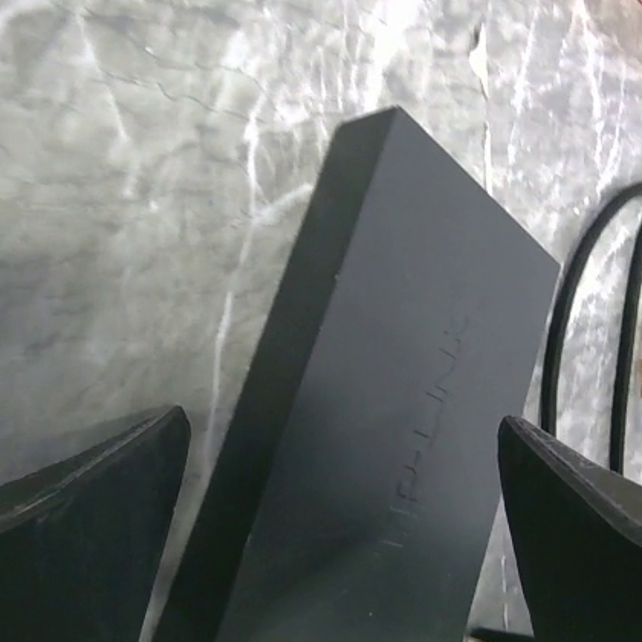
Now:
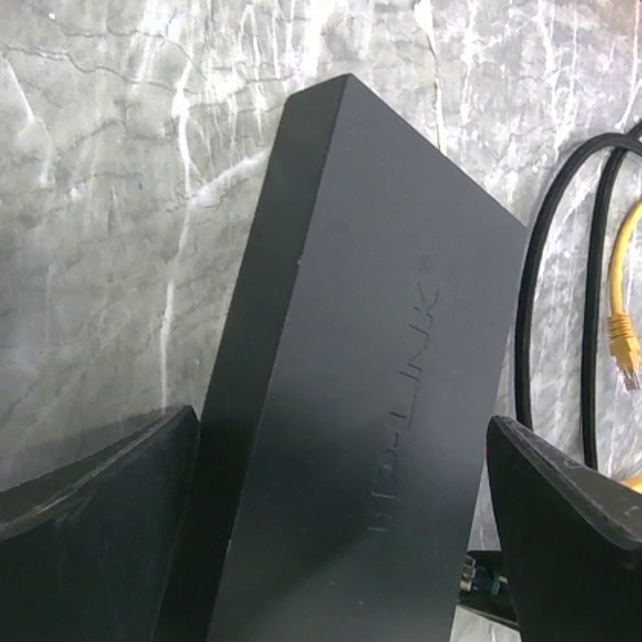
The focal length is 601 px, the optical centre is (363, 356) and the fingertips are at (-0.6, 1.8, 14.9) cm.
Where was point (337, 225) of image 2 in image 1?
[376, 246]
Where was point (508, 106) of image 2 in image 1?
[553, 149]
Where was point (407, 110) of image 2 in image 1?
[457, 149]
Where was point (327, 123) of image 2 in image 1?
[373, 152]
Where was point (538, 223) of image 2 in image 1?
[574, 263]
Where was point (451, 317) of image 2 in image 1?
[480, 344]
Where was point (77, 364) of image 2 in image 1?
[141, 360]
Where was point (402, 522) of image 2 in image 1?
[418, 540]
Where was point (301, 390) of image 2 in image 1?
[329, 396]
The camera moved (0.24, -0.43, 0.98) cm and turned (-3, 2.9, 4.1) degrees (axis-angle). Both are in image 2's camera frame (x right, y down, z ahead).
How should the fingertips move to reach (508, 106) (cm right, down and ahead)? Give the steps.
In image 1: (553, 149)
Lens distortion: small
Without the rotation = (553, 149) rotated by (3, -2.9, -4.1) degrees = (507, 104)
Disparity in y = 104 - 106 = -2 px, too small to triangulate
Depth ≈ 25.5 cm
Right of the camera = (x - centre x) × depth / focal length = (508 - 363) × 25.5 / 601 = 6.2 cm
Down from the camera = (y - centre y) × depth / focal length = (106 - 356) × 25.5 / 601 = -10.6 cm
Offset = (right, down, depth) - fingertips = (6.2, -10.6, 25.5) - (-0.6, 1.8, 14.9) = (6.8, -12.4, 10.6) cm
Is that point where the fingertips would close? no
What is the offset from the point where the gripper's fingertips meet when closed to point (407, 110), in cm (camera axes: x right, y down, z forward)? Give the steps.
In image 1: (457, 149)
Lens distortion: small
Without the rotation = (457, 149) rotated by (3, -2.9, -4.1) degrees = (411, 109)
Disparity in x = 411 - 407 = 4 px, too small to triangulate
Depth ≈ 20.8 cm
Right of the camera = (x - centre x) × depth / focal length = (407 - 363) × 20.8 / 601 = 1.5 cm
Down from the camera = (y - centre y) × depth / focal length = (110 - 356) × 20.8 / 601 = -8.5 cm
Offset = (right, down, depth) - fingertips = (1.5, -8.5, 20.8) - (-0.6, 1.8, 14.9) = (2.1, -10.3, 5.9) cm
Is that point where the fingertips would close? no
